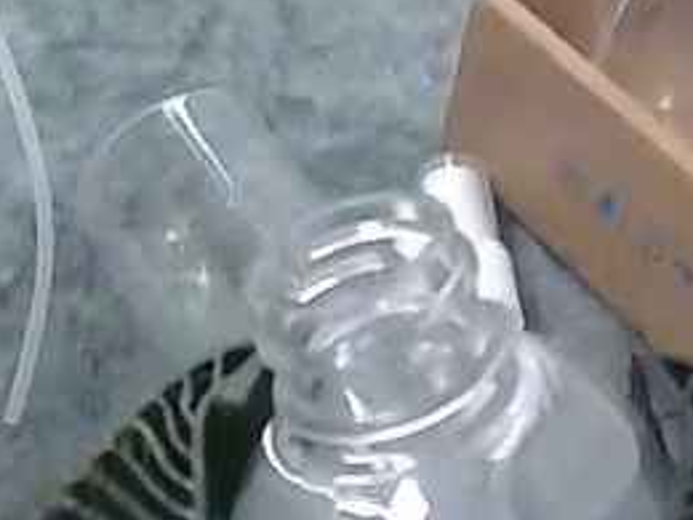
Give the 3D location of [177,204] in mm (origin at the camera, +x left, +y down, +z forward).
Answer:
(37, -13, 271)

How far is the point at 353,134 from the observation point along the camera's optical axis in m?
0.29

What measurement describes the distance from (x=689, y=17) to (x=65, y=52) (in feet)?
0.50

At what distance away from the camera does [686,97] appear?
307 mm

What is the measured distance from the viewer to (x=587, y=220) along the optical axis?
255 millimetres

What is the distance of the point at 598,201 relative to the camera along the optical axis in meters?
0.25

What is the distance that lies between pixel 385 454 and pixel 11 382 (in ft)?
0.48

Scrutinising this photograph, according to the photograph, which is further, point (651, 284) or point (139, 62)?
point (139, 62)

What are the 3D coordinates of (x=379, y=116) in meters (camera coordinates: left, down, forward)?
(-0.008, -0.036, 0.297)

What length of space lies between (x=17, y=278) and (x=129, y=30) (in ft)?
0.25

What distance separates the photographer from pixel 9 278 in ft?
0.87

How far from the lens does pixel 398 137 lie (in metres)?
0.29

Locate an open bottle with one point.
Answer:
(385, 332)

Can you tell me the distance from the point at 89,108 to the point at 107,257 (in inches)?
1.70

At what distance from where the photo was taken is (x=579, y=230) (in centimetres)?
25.9

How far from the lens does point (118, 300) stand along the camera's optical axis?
10.34 inches
